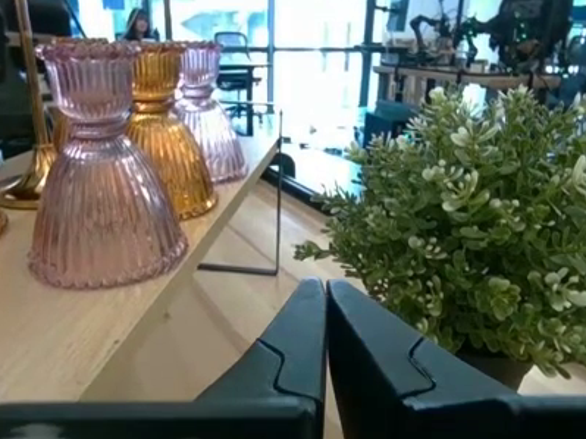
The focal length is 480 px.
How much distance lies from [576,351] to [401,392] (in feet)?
0.628

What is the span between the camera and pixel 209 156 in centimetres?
31.5

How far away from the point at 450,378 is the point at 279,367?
0.023m

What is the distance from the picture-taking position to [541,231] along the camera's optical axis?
219 millimetres

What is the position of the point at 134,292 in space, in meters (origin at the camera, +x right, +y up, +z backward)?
(-0.062, -0.029, -0.187)

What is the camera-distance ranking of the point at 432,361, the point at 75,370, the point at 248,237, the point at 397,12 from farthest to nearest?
the point at 397,12 → the point at 248,237 → the point at 75,370 → the point at 432,361

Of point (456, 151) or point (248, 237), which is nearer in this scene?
point (456, 151)

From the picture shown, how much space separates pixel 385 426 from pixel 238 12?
15.187 ft

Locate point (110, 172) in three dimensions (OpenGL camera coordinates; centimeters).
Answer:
(-7.4, 1.9, -19.3)

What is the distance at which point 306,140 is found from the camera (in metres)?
3.585

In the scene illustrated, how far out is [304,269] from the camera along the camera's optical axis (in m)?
0.531

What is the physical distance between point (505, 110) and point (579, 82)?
153.33 inches

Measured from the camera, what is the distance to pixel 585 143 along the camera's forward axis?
235mm

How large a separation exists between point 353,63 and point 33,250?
4423 millimetres

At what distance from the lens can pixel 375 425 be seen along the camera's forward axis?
0.072 meters

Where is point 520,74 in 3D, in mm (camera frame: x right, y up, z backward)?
(1451, 926, -3057)

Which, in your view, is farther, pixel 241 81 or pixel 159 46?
pixel 241 81

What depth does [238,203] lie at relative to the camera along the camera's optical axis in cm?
31.2

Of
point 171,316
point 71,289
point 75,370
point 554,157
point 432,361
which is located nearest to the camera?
point 432,361

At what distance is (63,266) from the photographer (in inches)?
7.38

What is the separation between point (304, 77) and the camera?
14.492ft

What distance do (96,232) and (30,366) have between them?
2.34 inches

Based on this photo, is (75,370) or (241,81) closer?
(75,370)
